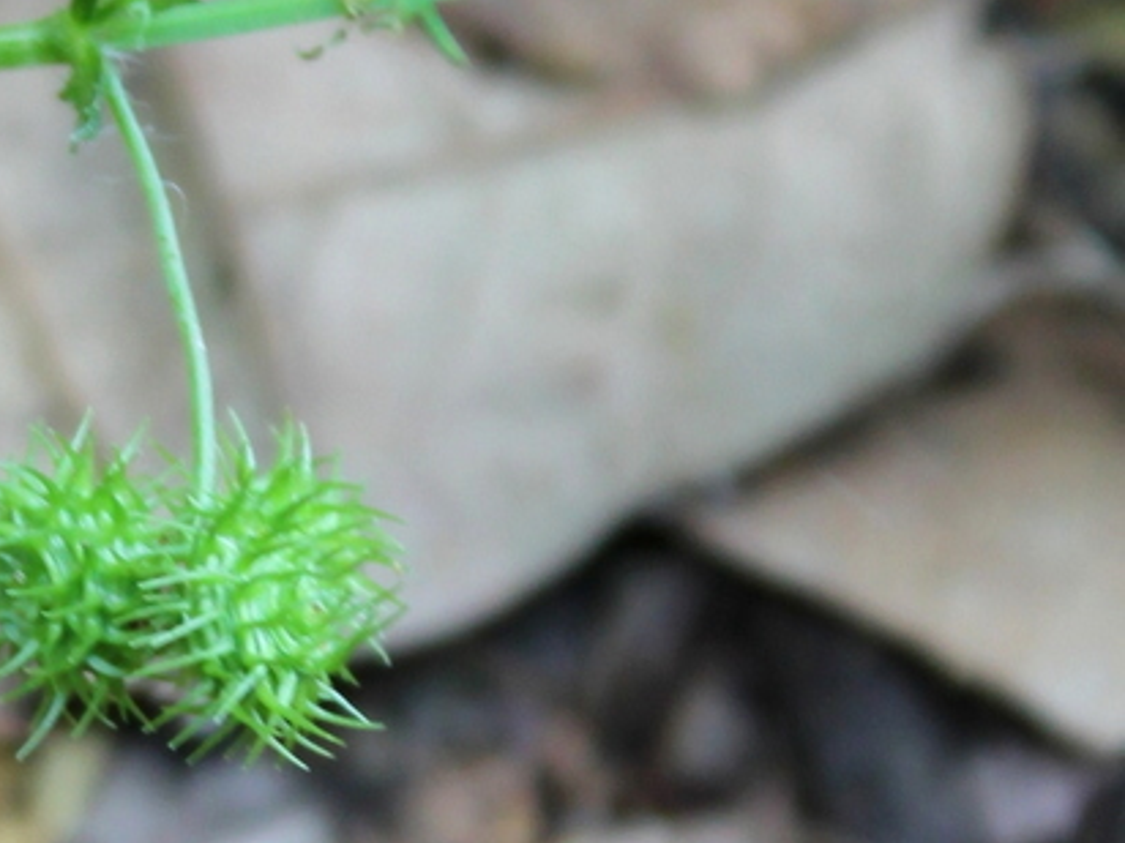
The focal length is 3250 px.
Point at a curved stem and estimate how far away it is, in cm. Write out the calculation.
Pixel: (170, 279)
Edge pixels: (110, 66), (214, 486)
Size in the image = √((214 - 110)² + (486 - 66)²) = 433 px
Real size ≈ 1.0 cm
Depth = focal length × real size / size in the image = 3250 × 1.0 / 433 = 7.5 cm
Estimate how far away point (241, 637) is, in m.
0.078
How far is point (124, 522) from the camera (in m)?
0.079
